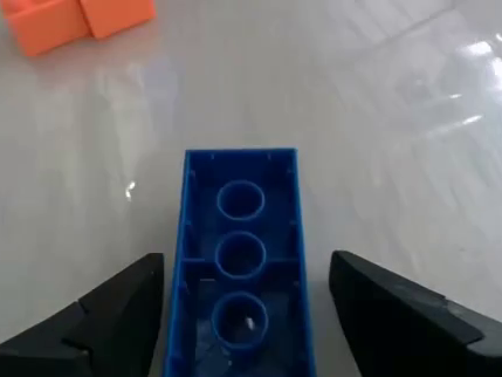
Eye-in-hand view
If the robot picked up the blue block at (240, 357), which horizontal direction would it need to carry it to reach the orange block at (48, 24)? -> left
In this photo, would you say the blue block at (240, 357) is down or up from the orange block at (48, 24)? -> down
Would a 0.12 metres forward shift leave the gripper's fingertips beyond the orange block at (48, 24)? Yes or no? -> yes
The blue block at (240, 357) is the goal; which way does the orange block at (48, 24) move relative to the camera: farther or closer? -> closer
